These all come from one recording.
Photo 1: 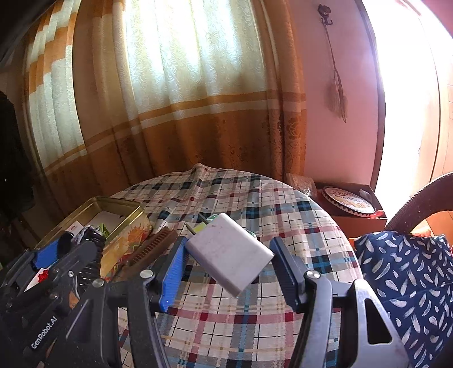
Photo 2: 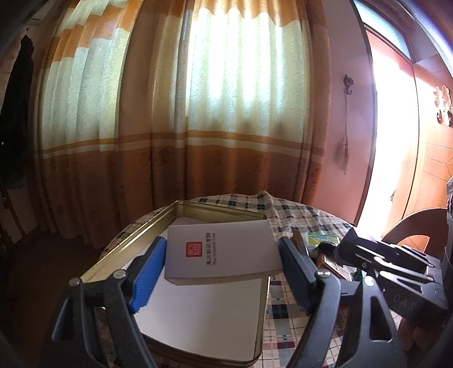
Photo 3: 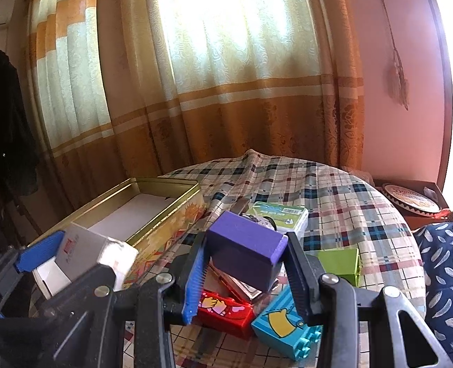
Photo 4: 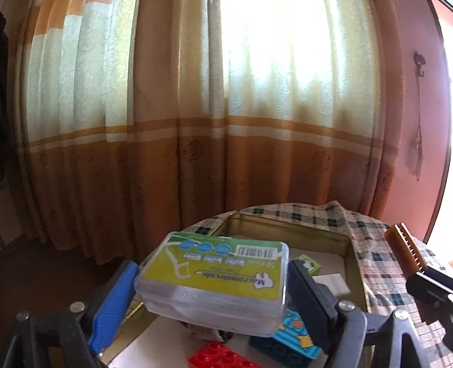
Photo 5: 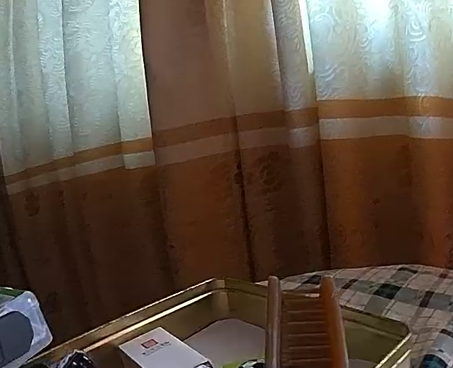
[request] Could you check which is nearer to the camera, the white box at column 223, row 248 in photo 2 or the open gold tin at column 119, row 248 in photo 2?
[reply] The white box
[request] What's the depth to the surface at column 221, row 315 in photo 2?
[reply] 16.7 cm
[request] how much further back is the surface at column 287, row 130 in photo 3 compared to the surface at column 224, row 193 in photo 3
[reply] 30.6 cm
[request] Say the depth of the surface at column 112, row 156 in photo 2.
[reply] 72.8 cm
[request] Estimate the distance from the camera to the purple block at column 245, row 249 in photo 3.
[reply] 9.8 cm
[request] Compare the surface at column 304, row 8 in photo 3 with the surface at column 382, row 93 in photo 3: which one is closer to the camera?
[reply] The surface at column 304, row 8 in photo 3
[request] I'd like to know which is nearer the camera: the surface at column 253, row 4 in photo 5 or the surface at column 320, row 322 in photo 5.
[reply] The surface at column 320, row 322 in photo 5
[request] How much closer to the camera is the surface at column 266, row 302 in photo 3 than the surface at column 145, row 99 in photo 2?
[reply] 44.6 cm
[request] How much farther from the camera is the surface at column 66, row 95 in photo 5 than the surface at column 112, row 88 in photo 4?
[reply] 41.2 cm
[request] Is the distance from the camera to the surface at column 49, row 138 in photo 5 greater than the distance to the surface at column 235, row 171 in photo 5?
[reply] Yep
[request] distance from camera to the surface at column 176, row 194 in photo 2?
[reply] 79.6 cm
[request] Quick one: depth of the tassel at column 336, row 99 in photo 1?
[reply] 54.4 cm
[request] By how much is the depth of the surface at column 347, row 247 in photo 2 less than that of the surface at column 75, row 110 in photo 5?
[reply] 97.0 cm
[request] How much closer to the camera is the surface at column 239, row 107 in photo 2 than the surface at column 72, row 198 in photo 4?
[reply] 19.6 cm
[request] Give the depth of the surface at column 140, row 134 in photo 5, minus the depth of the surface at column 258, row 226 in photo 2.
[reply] 84.6 cm
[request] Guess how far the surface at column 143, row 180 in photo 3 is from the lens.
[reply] 43.3 cm
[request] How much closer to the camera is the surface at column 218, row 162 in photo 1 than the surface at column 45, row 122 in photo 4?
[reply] 13.1 cm
